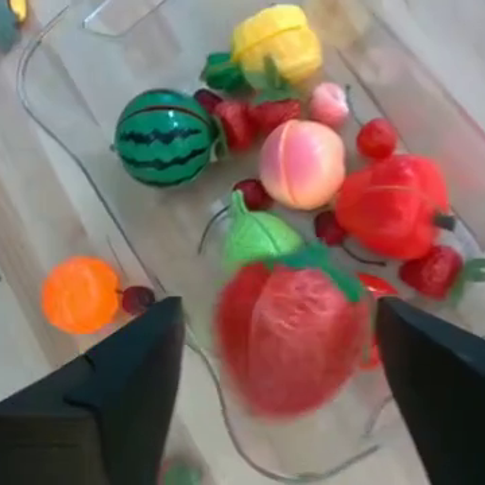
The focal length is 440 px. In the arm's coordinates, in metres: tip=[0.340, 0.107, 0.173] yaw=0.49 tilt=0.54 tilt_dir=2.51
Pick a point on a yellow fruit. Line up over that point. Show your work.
Yellow fruit: at (274, 34)
Spot straight below the gripper: (338, 304)
Error right in the picture ~ -0.032 m
Error up in the picture ~ 0.162 m
Picture right, in the arm's axes = (cos(yaw), sin(yaw)) = (cos(0.49), sin(0.49)) = (0.882, 0.471)
Picture up, in the arm's axes = (-sin(yaw), cos(yaw)) = (-0.471, 0.882)
Move = error right * picture right + error up * picture up = -0.032 * (0.882, 0.471) + 0.162 * (-0.471, 0.882) = (-0.105, 0.128) m
Goal = tip + move = (0.340, 0.107) + (-0.105, 0.128) = (0.235, 0.235) m
Distance to move = sqrt((-0.105)**2 + 0.128**2) = 0.166 m
Lined up before moving (within 0.02 m)? 0.166 >= 0.02, so no
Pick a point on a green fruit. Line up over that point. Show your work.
Green fruit: at (262, 237)
Spot straight below the gripper: (338, 304)
Error right in the picture ~ -0.039 m
Error up in the picture ~ 0.039 m
Picture right, in the arm's axes = (cos(yaw), sin(yaw)) = (cos(0.49), sin(0.49)) = (0.882, 0.471)
Picture up, in the arm's axes = (-sin(yaw), cos(yaw)) = (-0.471, 0.882)
Move = error right * picture right + error up * picture up = -0.039 * (0.882, 0.471) + 0.039 * (-0.471, 0.882) = (-0.053, 0.016) m
Goal = tip + move = (0.340, 0.107) + (-0.053, 0.016) = (0.287, 0.123) m
Distance to move = sqrt((-0.053)**2 + 0.016**2) = 0.055 m
Lined up before moving (within 0.02 m)? 0.055 >= 0.02, so no
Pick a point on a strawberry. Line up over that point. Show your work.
Strawberry: at (232, 109)
Spot straight below the gripper: (338, 304)
Error right in the picture ~ -0.061 m
Error up in the picture ~ 0.122 m
Picture right, in the arm's axes = (cos(yaw), sin(yaw)) = (cos(0.49), sin(0.49)) = (0.882, 0.471)
Picture up, in the arm's axes = (-sin(yaw), cos(yaw)) = (-0.471, 0.882)
Move = error right * picture right + error up * picture up = -0.061 * (0.882, 0.471) + 0.122 * (-0.471, 0.882) = (-0.111, 0.079) m
Goal = tip + move = (0.340, 0.107) + (-0.111, 0.079) = (0.229, 0.186) m
Distance to move = sqrt((-0.111)**2 + 0.079**2) = 0.136 m
Lined up before moving (within 0.02 m)? 0.136 >= 0.02, so no
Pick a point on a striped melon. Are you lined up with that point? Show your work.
Striped melon: at (166, 134)
Spot straight below the gripper: (338, 304)
Error right in the picture ~ -0.095 m
Error up in the picture ~ 0.102 m
Picture right, in the arm's axes = (cos(yaw), sin(yaw)) = (cos(0.49), sin(0.49)) = (0.882, 0.471)
Picture up, in the arm's axes = (-sin(yaw), cos(yaw)) = (-0.471, 0.882)
Move = error right * picture right + error up * picture up = -0.095 * (0.882, 0.471) + 0.102 * (-0.471, 0.882) = (-0.132, 0.045) m
Goal = tip + move = (0.340, 0.107) + (-0.132, 0.045) = (0.208, 0.152) m
Distance to move = sqrt((-0.132)**2 + 0.045**2) = 0.139 m
Lined up (within 0.02 m)? 0.139 >= 0.02, so no
